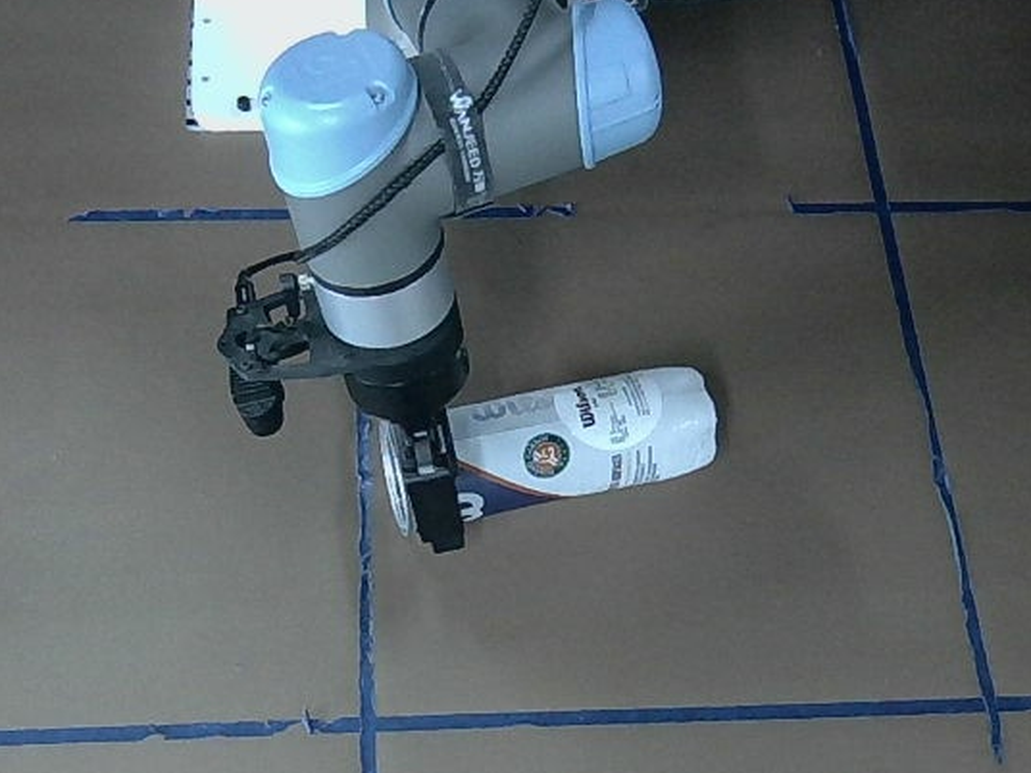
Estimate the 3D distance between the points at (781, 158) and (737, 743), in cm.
47.7
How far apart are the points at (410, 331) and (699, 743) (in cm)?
32.2
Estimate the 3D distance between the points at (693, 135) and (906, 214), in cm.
17.5
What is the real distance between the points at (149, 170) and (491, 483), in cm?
39.0
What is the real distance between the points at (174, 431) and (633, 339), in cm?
33.4
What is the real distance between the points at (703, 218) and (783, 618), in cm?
32.6
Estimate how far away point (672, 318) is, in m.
0.969
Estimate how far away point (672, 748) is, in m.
0.839
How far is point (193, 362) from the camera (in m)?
0.933
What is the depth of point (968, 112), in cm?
106.4
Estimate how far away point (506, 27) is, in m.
0.654
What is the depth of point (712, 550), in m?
0.891
